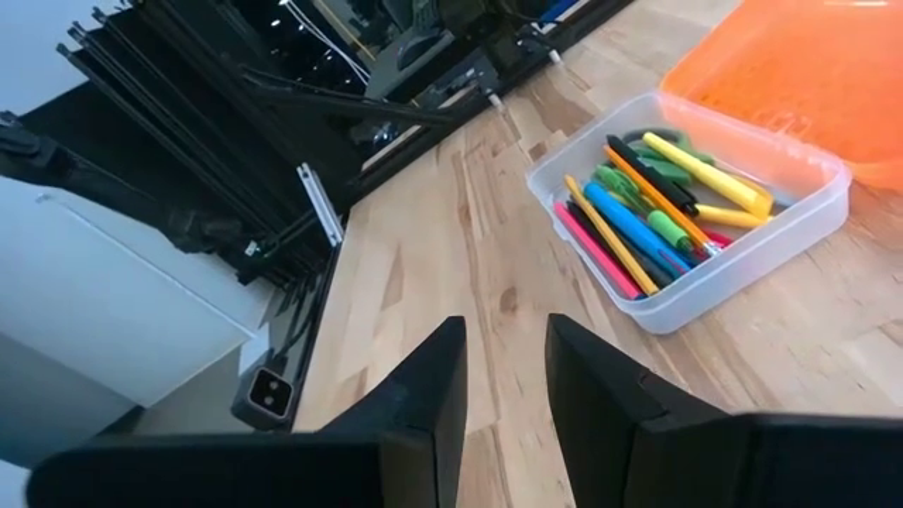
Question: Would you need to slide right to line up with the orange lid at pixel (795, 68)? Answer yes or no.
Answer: Yes

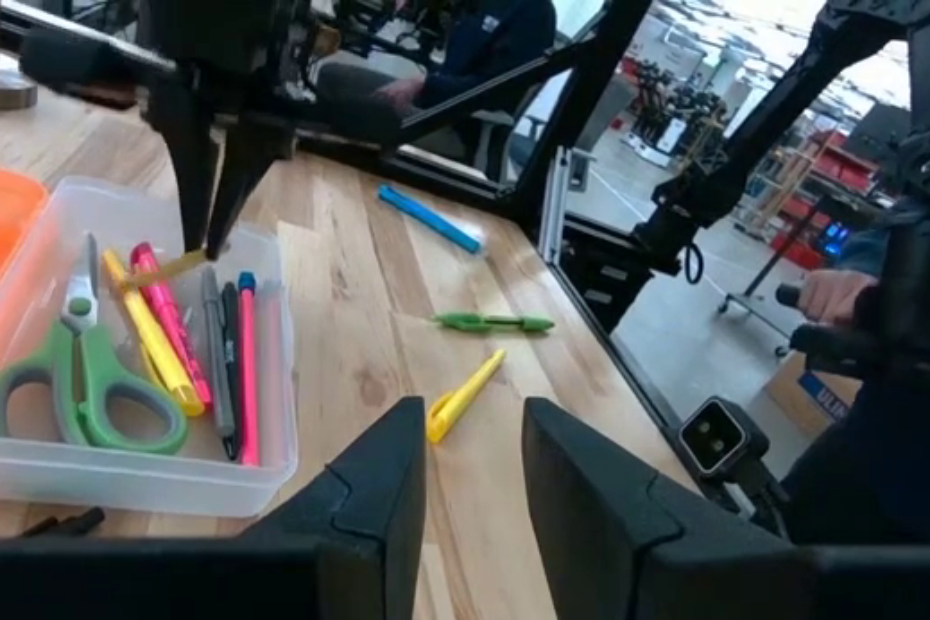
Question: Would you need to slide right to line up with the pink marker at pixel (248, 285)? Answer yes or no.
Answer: No

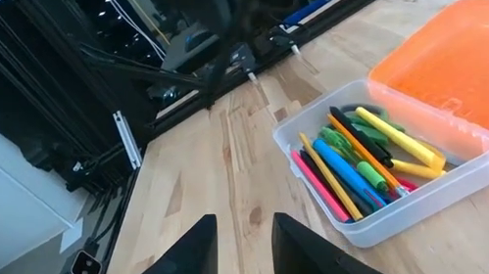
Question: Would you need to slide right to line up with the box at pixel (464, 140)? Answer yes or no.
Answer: Yes

